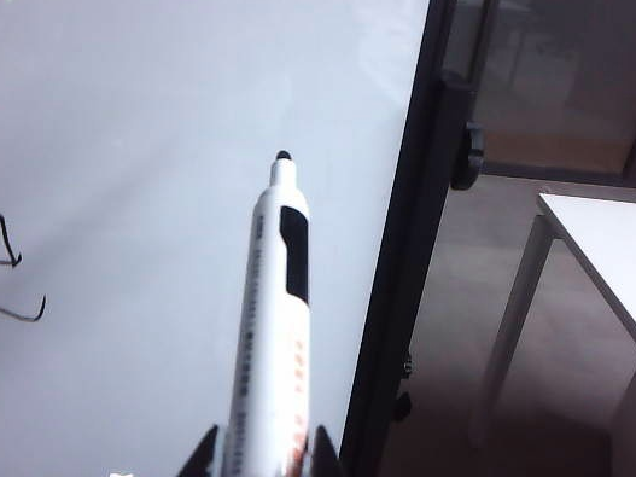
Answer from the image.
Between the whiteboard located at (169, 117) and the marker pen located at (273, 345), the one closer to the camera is the marker pen.
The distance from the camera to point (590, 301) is 2.3 m.
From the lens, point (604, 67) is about 2.9 m away.
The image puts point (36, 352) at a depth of 0.5 m.
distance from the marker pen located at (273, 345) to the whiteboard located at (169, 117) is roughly 0.3 m
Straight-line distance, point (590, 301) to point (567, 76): 1.3 m.
